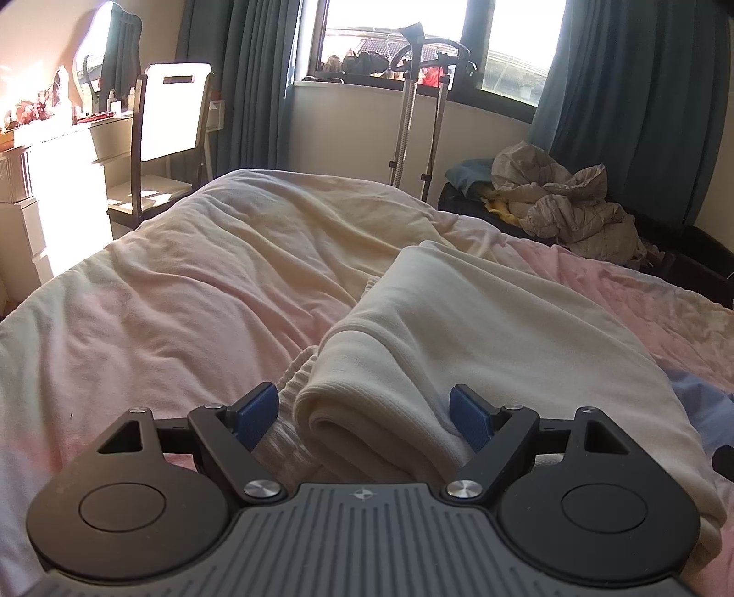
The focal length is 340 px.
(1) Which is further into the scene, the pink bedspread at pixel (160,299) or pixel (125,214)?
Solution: pixel (125,214)
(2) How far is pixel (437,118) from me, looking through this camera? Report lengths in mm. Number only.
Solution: 1124
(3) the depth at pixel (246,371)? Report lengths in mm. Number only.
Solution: 213
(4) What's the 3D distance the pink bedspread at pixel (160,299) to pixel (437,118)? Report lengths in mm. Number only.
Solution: 1202
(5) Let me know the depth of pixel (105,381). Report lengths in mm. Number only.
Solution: 174
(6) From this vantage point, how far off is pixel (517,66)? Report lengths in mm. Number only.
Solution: 1318
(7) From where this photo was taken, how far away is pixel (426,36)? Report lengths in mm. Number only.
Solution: 1066
